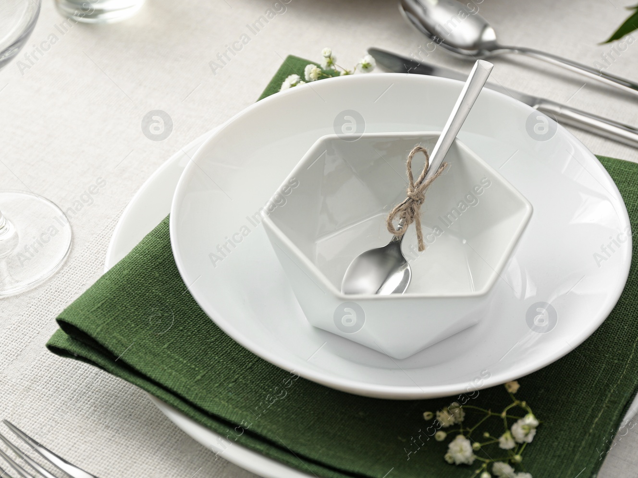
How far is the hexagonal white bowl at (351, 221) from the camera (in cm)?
84.6
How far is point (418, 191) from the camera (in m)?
0.848
